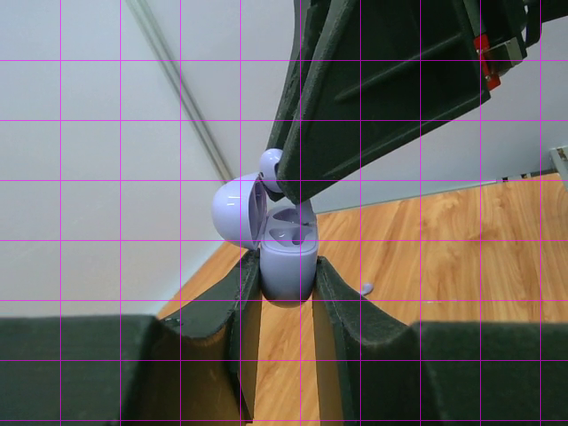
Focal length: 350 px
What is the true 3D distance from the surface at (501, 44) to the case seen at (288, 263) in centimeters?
10.6 centimetres
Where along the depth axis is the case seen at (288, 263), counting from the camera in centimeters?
11.3 centimetres
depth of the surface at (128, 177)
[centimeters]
73.2 centimetres
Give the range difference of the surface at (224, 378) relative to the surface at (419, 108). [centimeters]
-5.8 centimetres
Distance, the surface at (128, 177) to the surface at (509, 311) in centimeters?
70.9 centimetres
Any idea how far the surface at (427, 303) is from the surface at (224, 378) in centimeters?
42.0 centimetres
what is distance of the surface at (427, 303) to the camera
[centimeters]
43.5 centimetres
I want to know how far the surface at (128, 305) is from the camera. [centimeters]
69.1 centimetres
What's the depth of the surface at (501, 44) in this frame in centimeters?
12.0 centimetres
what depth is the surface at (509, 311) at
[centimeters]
37.6 centimetres
